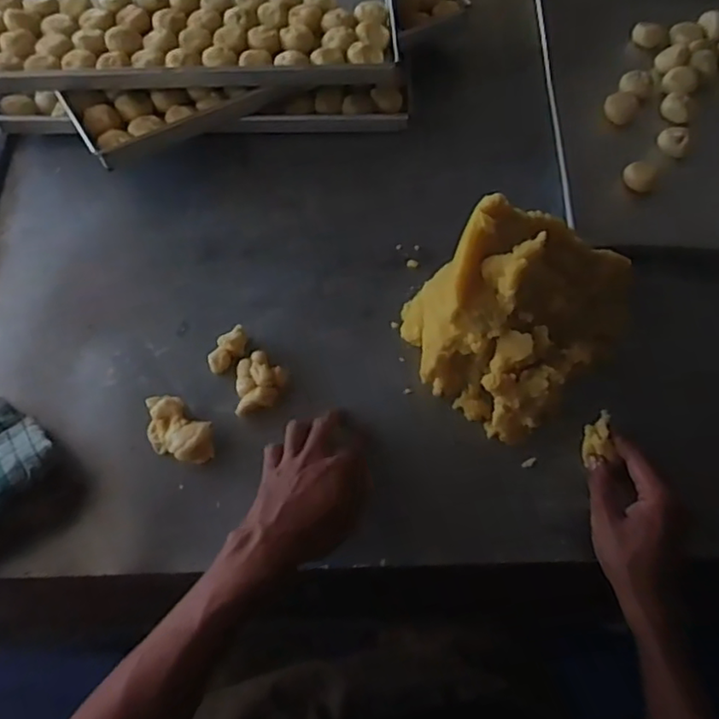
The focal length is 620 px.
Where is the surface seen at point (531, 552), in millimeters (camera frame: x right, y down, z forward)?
(151, 170, 548)

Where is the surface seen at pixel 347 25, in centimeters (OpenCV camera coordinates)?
(-1.4, -39.7, 74.1)

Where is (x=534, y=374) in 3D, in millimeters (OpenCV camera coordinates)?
(157, 13, 561)

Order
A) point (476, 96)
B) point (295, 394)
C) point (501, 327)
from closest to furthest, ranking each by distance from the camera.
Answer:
1. point (501, 327)
2. point (295, 394)
3. point (476, 96)

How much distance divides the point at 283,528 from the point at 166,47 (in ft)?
1.89

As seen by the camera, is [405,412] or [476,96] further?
[476,96]

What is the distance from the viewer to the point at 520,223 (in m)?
0.57

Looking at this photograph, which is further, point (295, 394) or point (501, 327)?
point (295, 394)

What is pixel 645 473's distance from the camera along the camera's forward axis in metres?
0.50

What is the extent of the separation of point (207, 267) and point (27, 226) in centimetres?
20.5

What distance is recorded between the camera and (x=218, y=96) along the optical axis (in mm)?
726

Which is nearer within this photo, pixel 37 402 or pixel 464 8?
pixel 37 402

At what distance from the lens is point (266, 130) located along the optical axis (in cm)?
76.0

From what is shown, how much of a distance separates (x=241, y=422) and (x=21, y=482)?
0.19 m

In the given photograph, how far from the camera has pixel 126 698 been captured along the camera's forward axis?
386mm

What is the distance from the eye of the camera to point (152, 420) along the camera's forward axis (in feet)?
1.93

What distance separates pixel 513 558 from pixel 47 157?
2.241 ft

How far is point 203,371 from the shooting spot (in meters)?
0.63

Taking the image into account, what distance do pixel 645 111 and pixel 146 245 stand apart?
62.9 centimetres

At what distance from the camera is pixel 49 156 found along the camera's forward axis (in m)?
0.74

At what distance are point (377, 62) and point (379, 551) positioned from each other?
0.53 metres

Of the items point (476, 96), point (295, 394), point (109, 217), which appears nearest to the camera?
point (295, 394)

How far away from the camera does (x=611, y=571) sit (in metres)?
0.49
